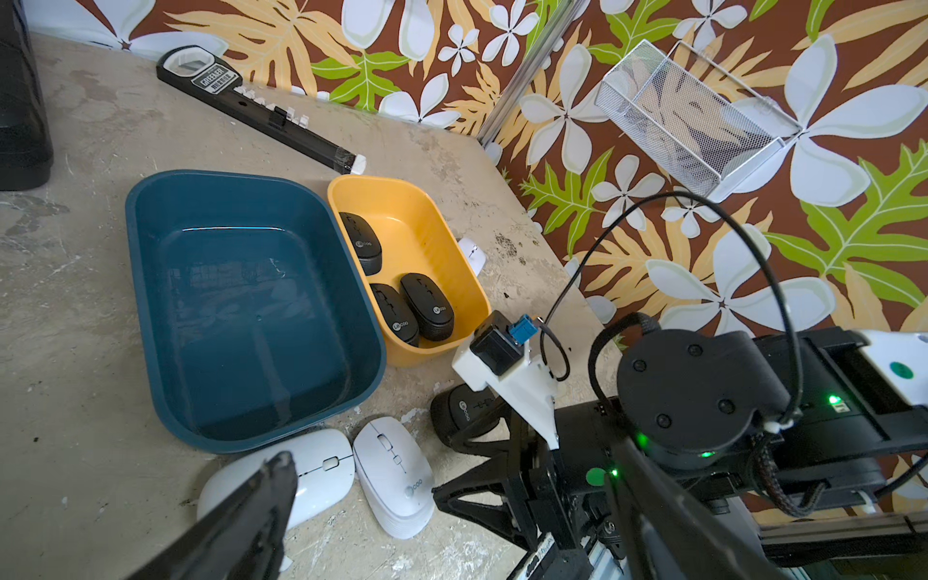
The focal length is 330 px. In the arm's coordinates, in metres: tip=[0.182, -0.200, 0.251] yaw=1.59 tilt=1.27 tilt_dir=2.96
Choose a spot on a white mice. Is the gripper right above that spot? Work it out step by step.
White mice: at (320, 450)
Where the gripper would land: (290, 550)
Offset right in the image ≈ -0.002 m
Offset up in the image ≈ 0.061 m
Image right, in the arm's axes = (cos(yaw), sin(yaw)) = (cos(1.59), sin(1.59)) = (-0.019, 1.000)
Image up, in the arm's axes = (-sin(yaw), cos(yaw)) = (-1.000, -0.019)
Move = offset right * image right + offset up * image up = -0.002 * (-0.019, 1.000) + 0.061 * (-1.000, -0.019) = (-0.061, -0.003) m
Target = tip + move = (0.182, -0.200) + (-0.061, -0.003) = (0.121, -0.203) m
Distance to move = sqrt((-0.061)^2 + (-0.003)^2) = 0.061 m
Lined up (within 0.02 m)? 0.061 >= 0.02, so no
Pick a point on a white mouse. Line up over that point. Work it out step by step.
White mouse: at (394, 472)
Where the gripper would land: (290, 550)
Offset right in the image ≈ 0.064 m
Offset up in the image ≈ 0.053 m
Image right, in the arm's axes = (cos(yaw), sin(yaw)) = (cos(1.59), sin(1.59)) = (-0.019, 1.000)
Image up, in the arm's axes = (-sin(yaw), cos(yaw)) = (-1.000, -0.019)
Move = offset right * image right + offset up * image up = 0.064 * (-0.019, 1.000) + 0.053 * (-1.000, -0.019) = (-0.054, 0.063) m
Target = tip + move = (0.182, -0.200) + (-0.054, 0.063) = (0.128, -0.137) m
Distance to move = sqrt((-0.054)^2 + 0.063^2) = 0.083 m
Lined up already (within 0.02 m)? 0.083 >= 0.02, so no
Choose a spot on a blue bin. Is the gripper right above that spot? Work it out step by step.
Blue bin: at (266, 353)
Where the gripper would land: (290, 550)
Offset right in the image ≈ -0.068 m
Offset up in the image ≈ 0.137 m
Image right, in the arm's axes = (cos(yaw), sin(yaw)) = (cos(1.59), sin(1.59)) = (-0.019, 1.000)
Image up, in the arm's axes = (-sin(yaw), cos(yaw)) = (-1.000, -0.019)
Move = offset right * image right + offset up * image up = -0.068 * (-0.019, 1.000) + 0.137 * (-1.000, -0.019) = (-0.136, -0.071) m
Target = tip + move = (0.182, -0.200) + (-0.136, -0.071) = (0.046, -0.271) m
Distance to move = sqrt((-0.136)^2 + (-0.071)^2) = 0.153 m
Lined up (within 0.02 m)? 0.153 >= 0.02, so no
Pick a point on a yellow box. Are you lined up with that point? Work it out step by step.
Yellow box: at (398, 208)
Where the gripper would land: (290, 550)
Offset right in the image ≈ 0.021 m
Offset up in the image ≈ 0.392 m
Image right, in the arm's axes = (cos(yaw), sin(yaw)) = (cos(1.59), sin(1.59)) = (-0.019, 1.000)
Image up, in the arm's axes = (-sin(yaw), cos(yaw)) = (-1.000, -0.019)
Move = offset right * image right + offset up * image up = 0.021 * (-0.019, 1.000) + 0.392 * (-1.000, -0.019) = (-0.392, 0.014) m
Target = tip + move = (0.182, -0.200) + (-0.392, 0.014) = (-0.210, -0.186) m
Distance to move = sqrt((-0.392)^2 + 0.014^2) = 0.392 m
Lined up (within 0.02 m)? 0.392 >= 0.02, so no
